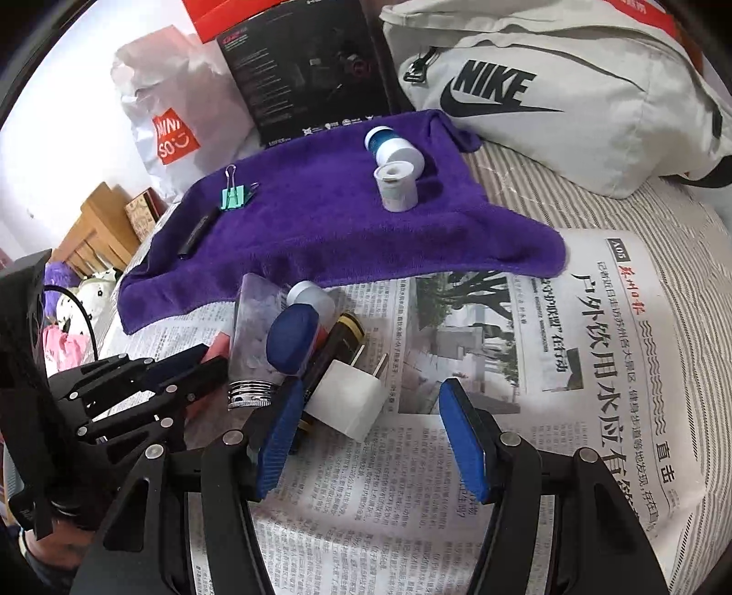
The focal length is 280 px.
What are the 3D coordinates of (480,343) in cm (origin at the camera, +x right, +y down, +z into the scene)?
(5.6, 1.6, 13.8)

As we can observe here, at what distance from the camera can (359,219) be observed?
211 millimetres

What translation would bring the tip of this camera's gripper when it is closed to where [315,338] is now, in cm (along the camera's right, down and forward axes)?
(-2.8, -2.3, 0.3)

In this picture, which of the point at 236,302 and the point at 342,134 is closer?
the point at 236,302

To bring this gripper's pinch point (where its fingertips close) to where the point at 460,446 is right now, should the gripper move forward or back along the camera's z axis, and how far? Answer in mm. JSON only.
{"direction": "back", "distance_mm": 46}

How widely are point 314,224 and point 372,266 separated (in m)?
0.084

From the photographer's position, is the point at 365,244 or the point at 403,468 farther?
the point at 365,244

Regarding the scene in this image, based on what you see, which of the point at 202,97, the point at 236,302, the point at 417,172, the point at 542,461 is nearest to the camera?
the point at 542,461

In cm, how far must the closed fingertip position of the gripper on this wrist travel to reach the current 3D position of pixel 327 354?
2.8

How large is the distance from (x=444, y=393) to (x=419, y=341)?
0.142 ft

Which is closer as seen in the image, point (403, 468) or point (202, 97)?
point (403, 468)

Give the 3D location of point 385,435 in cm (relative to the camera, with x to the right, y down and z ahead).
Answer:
(0.6, 5.8, 12.4)

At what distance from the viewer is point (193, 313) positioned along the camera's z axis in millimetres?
208

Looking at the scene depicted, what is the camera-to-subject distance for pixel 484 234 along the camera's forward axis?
0.459 ft

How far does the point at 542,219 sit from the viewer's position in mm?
175

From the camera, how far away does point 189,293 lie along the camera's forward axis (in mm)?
195

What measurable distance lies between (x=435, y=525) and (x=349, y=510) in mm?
39

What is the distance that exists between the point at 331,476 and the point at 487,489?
8.1 centimetres

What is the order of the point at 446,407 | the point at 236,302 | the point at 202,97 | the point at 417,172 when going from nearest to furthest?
the point at 446,407
the point at 236,302
the point at 417,172
the point at 202,97

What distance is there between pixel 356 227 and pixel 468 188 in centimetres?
7.3

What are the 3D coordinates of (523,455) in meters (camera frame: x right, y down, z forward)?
(0.043, 0.041, 0.065)

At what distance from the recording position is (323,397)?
11.6cm

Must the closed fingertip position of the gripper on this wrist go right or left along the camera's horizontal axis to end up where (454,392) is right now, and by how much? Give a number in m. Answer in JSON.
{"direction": "right", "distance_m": 0.030}

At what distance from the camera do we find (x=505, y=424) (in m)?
0.111

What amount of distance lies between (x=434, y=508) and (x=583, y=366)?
0.100 meters

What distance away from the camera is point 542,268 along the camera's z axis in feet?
0.467

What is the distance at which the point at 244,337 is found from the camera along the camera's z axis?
13.3 centimetres
